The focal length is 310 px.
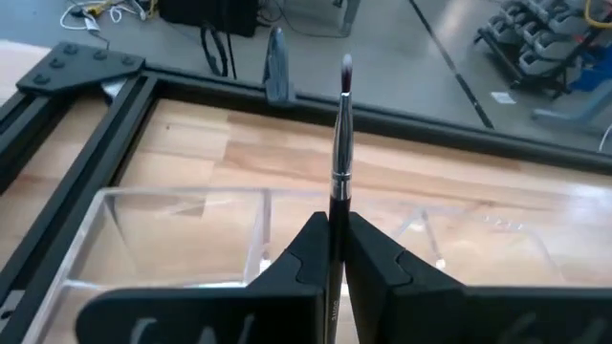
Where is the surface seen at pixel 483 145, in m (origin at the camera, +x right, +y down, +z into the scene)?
(0.176, -0.030, 0.310)

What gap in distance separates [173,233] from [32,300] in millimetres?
67

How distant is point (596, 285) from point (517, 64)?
302.3 centimetres

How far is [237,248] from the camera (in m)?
0.187

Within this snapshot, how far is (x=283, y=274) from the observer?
0.064 metres

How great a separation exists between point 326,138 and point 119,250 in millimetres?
173

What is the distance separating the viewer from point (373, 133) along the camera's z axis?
0.291 metres

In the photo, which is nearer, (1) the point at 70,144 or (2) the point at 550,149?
(1) the point at 70,144

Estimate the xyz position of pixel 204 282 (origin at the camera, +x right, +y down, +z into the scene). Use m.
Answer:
(-0.057, 0.059, 0.169)

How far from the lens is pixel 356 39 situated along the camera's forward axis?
2.502m

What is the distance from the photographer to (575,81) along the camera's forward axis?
253.0 cm

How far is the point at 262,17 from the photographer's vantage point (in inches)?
93.80

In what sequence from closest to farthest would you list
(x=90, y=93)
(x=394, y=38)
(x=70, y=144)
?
1. (x=70, y=144)
2. (x=90, y=93)
3. (x=394, y=38)

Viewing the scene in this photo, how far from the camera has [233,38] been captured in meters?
2.068

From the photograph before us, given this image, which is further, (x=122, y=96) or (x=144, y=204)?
(x=122, y=96)

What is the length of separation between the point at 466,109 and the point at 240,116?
7.513 feet

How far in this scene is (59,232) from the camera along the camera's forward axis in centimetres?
15.4
